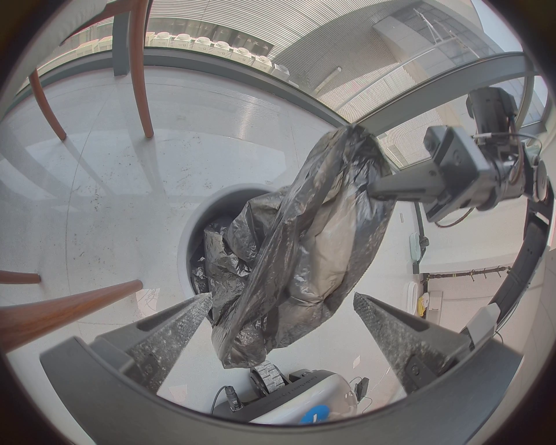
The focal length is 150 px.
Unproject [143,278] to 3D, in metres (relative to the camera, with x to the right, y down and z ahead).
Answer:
(-0.337, 0.139, 0.284)

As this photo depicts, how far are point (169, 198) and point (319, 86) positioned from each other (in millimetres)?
951

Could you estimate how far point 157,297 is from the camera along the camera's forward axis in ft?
0.96

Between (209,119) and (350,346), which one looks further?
(350,346)

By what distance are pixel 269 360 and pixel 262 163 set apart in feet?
2.40

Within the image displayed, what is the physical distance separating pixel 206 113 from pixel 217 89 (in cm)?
19.5

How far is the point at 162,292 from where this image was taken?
0.30m

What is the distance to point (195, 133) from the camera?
0.44 m

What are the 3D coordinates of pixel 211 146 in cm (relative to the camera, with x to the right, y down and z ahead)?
(-23.3, -26.7, 46.7)

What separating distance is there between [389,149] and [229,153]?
1.69 metres

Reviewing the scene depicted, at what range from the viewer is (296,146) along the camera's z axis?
0.72m

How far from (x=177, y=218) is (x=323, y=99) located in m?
1.03

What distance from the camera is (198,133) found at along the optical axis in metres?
0.45

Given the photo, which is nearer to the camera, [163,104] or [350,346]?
[163,104]

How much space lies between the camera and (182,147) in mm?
408

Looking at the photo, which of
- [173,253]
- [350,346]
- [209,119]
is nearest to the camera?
[173,253]

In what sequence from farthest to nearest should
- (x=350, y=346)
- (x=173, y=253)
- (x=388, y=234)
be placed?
(x=388, y=234)
(x=350, y=346)
(x=173, y=253)

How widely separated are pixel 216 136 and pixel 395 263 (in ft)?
5.36

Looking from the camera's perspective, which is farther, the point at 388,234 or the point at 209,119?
the point at 388,234

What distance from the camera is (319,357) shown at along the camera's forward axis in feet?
1.68

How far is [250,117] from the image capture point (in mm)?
593

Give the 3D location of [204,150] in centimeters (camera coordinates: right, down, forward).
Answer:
(-25.1, -24.6, 44.9)

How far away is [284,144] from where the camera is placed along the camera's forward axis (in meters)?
0.67
